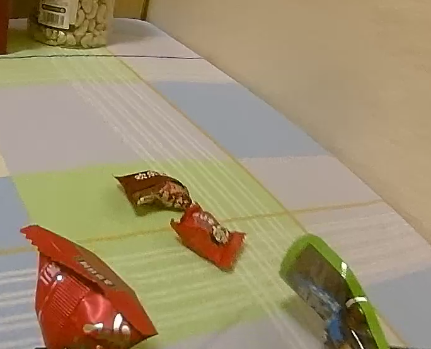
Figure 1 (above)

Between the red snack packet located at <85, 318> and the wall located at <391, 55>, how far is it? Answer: 35.5 centimeters
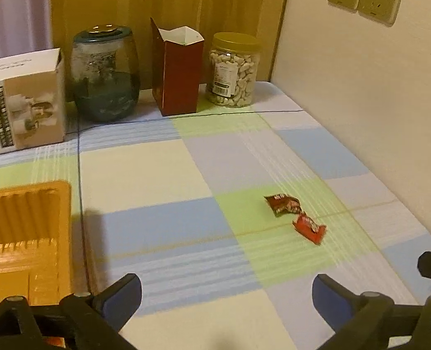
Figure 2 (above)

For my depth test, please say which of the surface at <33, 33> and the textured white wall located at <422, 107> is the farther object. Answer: the surface at <33, 33>
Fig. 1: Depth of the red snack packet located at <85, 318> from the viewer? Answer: 12.2 centimeters
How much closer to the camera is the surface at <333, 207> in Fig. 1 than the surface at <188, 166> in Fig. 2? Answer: 9.3 centimeters
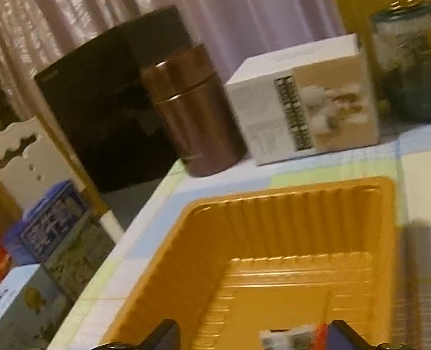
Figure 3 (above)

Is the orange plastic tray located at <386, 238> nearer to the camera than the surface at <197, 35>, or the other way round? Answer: the orange plastic tray located at <386, 238>
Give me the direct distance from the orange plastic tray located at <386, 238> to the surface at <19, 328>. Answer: 73.9 centimeters
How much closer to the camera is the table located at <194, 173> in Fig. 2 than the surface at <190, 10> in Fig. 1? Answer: 15.6 centimeters
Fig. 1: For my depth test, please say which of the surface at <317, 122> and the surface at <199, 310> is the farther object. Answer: the surface at <317, 122>
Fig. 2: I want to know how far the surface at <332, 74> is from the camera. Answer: 55.7 centimeters
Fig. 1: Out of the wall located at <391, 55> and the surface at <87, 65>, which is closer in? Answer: the wall located at <391, 55>
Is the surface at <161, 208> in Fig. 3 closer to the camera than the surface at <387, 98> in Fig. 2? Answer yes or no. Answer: no
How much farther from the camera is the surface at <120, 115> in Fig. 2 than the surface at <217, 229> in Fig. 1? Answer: 26.6 centimeters
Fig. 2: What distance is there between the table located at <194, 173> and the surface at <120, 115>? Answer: 19.6 centimeters
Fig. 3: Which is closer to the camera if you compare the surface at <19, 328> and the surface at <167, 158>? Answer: the surface at <19, 328>
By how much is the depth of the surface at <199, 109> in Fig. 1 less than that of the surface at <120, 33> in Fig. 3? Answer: 33.2 centimeters
